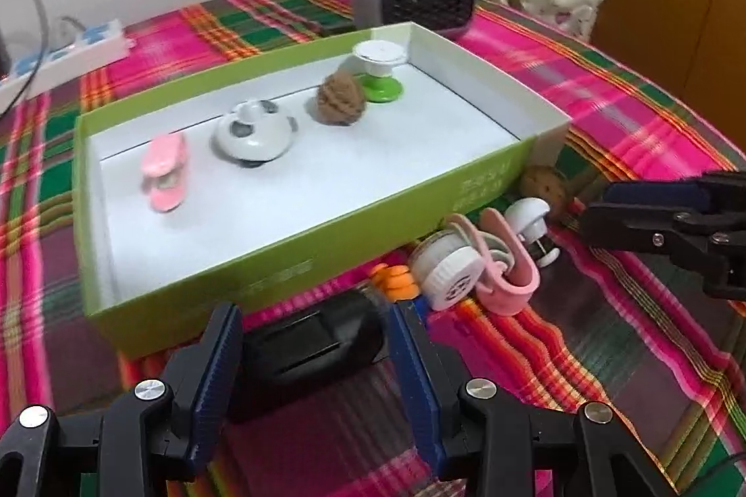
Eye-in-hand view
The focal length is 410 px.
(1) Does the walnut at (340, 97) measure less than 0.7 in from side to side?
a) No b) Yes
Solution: a)
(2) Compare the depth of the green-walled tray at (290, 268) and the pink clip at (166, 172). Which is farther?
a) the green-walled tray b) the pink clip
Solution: b)
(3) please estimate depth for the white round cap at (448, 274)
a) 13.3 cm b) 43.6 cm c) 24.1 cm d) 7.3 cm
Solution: a)
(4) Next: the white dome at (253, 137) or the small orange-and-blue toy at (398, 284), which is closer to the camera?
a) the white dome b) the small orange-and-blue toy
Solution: b)
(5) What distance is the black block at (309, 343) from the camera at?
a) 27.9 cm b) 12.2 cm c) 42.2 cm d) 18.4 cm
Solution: b)
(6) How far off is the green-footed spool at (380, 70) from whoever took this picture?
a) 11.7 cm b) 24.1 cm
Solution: b)
